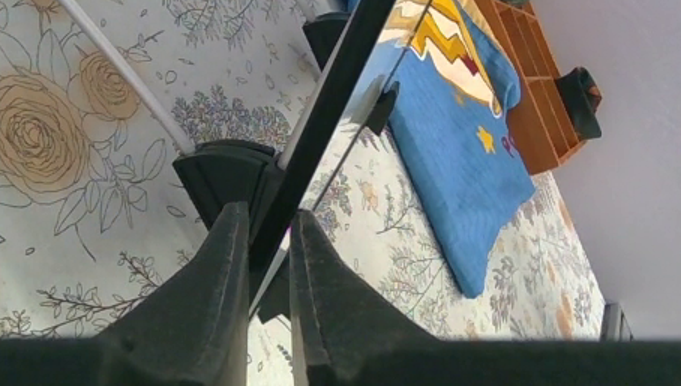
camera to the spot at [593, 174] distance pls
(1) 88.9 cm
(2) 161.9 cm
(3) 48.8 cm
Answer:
(1) 88.9 cm
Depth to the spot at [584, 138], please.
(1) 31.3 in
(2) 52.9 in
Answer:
(1) 31.3 in
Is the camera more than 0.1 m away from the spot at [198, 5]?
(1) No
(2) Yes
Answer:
(2) Yes
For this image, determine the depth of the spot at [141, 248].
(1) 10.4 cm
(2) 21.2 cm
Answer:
(2) 21.2 cm
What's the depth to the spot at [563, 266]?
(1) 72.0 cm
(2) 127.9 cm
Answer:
(1) 72.0 cm
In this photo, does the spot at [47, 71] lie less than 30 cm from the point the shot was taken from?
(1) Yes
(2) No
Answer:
(1) Yes
